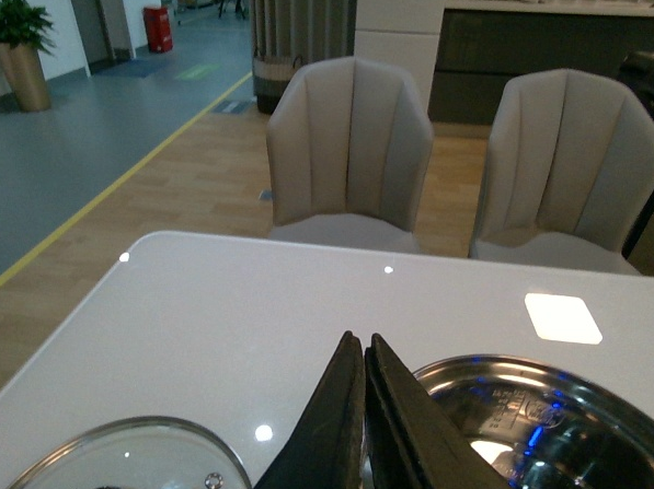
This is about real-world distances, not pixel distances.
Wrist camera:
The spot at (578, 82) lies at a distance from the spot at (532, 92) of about 12.8 cm.
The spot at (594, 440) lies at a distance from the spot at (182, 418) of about 37.0 cm.
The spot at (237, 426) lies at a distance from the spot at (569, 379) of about 31.7 cm.
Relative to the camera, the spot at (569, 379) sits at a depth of 32.3 cm.
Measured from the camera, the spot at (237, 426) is 45.2 cm away.
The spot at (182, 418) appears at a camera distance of 44.5 cm.
